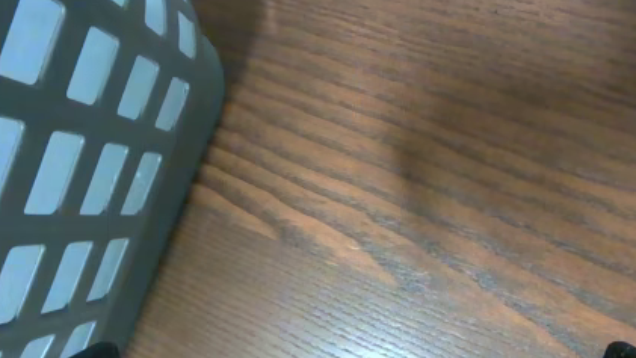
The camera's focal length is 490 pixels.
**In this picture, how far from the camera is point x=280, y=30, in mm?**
242 mm.

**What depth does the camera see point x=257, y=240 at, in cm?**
It's about 23.2 cm away.

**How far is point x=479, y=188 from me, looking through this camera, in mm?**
204 mm, roughly.

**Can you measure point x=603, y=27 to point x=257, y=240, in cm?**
Approximately 17.6 cm.

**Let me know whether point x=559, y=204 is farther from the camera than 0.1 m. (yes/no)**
yes

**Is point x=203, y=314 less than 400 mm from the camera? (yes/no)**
yes

